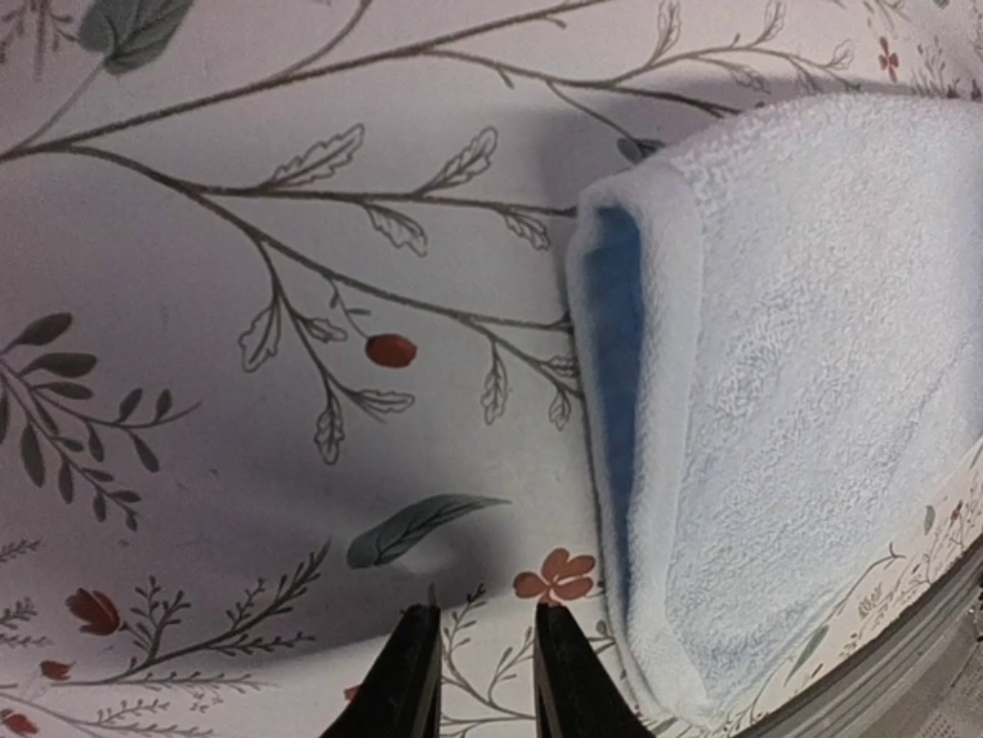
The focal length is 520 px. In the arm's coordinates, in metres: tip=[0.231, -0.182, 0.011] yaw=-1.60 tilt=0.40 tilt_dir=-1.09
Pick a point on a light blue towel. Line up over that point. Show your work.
Light blue towel: pixel (776, 277)
Where the gripper would land: (473, 600)
Gap right in the image ≈ 0.070 m
Gap up in the image ≈ 0.065 m
Image right, in the arm's axes = (cos(yaw), sin(yaw)) = (cos(-1.60), sin(-1.60)) = (-0.029, -1.000)
Image up, in the arm's axes = (-sin(yaw), cos(yaw)) = (1.000, -0.029)
Move = gap right × image right + gap up × image up = 0.070 × (-0.029, -1.000) + 0.065 × (1.000, -0.029) = (0.063, -0.072) m
Target = tip + move = (0.231, -0.182) + (0.063, -0.072) = (0.294, -0.254) m
Length of the move = √(0.063² + (-0.072)²) = 0.096 m
Lined up to begin with (within 0.02 m)? 0.096 ≥ 0.02, so no
